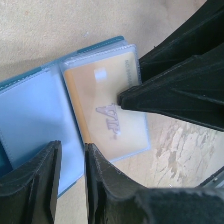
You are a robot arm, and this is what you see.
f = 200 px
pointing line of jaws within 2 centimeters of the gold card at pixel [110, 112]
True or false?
false
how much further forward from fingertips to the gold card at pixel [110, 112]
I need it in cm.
2.5 centimeters
